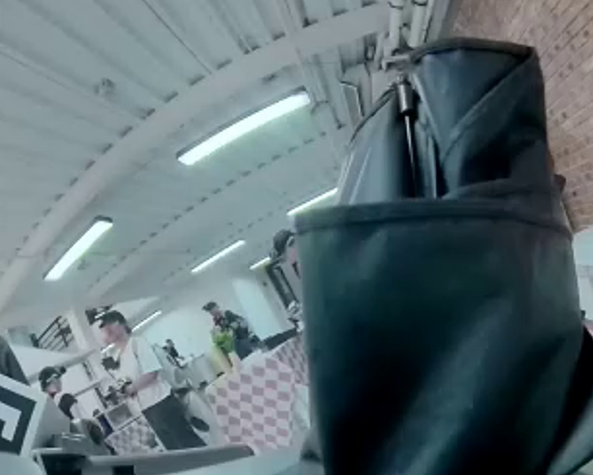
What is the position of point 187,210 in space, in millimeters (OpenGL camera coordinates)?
(-1662, 426, -4821)

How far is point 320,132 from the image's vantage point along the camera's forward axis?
424.5 cm

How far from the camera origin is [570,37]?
863 mm

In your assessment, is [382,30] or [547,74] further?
[382,30]

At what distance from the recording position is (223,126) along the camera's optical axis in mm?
2679

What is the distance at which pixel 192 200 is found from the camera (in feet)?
15.290

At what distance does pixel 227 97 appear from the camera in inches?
115.15

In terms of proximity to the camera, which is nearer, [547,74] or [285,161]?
[547,74]

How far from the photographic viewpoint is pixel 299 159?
15.224ft

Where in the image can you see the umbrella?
(448, 305)

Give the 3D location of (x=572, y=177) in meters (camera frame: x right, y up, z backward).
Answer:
(1.469, 0.436, -1.160)

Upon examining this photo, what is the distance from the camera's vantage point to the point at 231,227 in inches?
213.97

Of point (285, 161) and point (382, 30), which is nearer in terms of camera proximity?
point (382, 30)

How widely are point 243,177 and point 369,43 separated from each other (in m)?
2.561

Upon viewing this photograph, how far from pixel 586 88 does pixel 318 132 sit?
353.3 centimetres

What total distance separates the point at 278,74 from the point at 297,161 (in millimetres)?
1911

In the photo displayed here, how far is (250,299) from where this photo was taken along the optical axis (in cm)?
524.4

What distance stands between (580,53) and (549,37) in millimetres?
226
